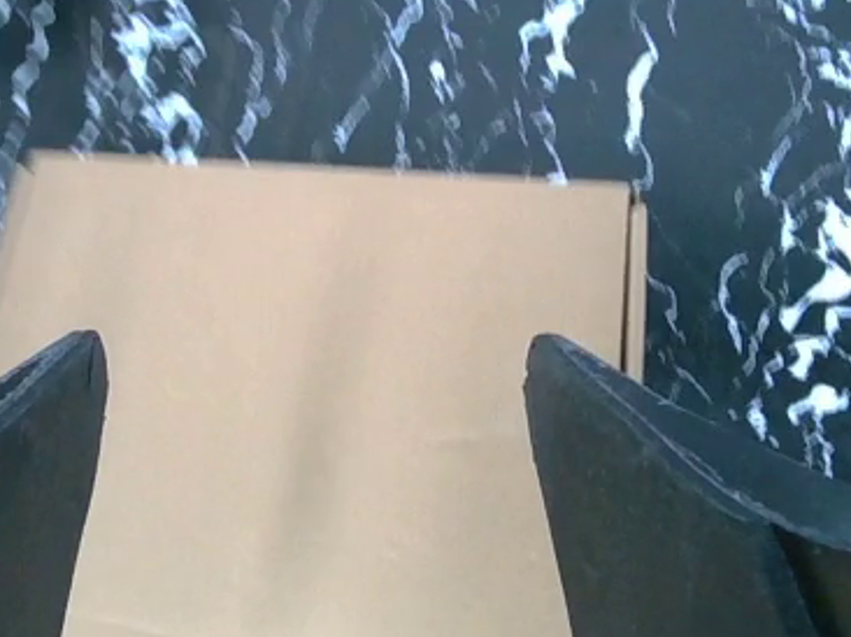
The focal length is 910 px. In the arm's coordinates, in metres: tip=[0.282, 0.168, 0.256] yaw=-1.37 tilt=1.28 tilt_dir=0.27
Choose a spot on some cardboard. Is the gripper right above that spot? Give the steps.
Cardboard: at (317, 598)
Going straight down, the gripper lands at: (448, 492)
Offset right in the image ~ -0.047 m
Offset up in the image ~ -0.033 m
Image right, in the arm's axes = (cos(yaw), sin(yaw)) = (cos(-1.37), sin(-1.37)) = (0.199, -0.980)
Image up, in the arm's axes = (-sin(yaw), cos(yaw)) = (0.980, 0.199)
Move = offset right * image right + offset up * image up = -0.047 * (0.199, -0.980) + (-0.033) * (0.980, 0.199) = (-0.042, 0.039) m
Target = tip + move = (0.282, 0.168) + (-0.042, 0.039) = (0.240, 0.207) m
Length of the move = sqrt((-0.042)**2 + 0.039**2) = 0.057 m
Lined up (within 0.02 m)? 0.057 >= 0.02, so no
